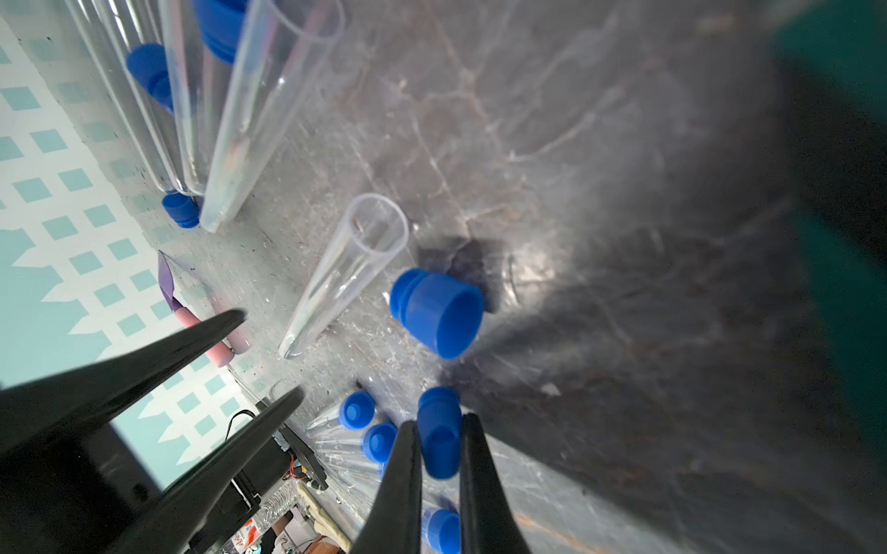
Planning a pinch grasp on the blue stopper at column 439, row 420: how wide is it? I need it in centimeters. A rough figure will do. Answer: The estimated width of the blue stopper at column 439, row 420 is 1 centimeter.
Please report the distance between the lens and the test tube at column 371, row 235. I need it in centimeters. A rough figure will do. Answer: The camera is separated from the test tube at column 371, row 235 by 9 centimeters.
